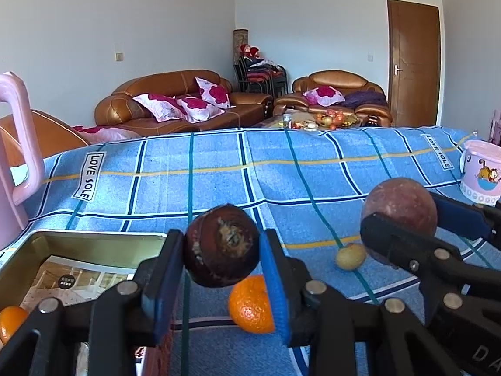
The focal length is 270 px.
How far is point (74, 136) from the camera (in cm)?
100.1
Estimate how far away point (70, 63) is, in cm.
201.4
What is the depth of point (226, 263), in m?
0.111
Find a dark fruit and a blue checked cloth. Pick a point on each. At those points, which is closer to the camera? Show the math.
Dark fruit: pixel (222, 252), depth ≈ 11.2 cm
Blue checked cloth: pixel (221, 167), depth ≈ 38.6 cm
Comparison: 11.2 < 38.6
Closer: dark fruit
